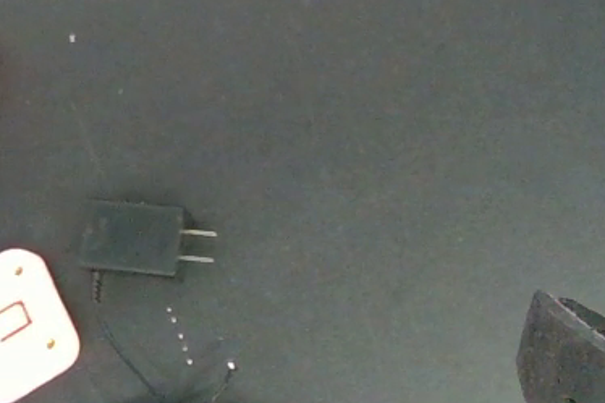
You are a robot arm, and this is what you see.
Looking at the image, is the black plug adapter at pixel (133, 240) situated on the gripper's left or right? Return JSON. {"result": "left"}
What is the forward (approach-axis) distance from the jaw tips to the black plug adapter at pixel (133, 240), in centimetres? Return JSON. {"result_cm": 17.7}
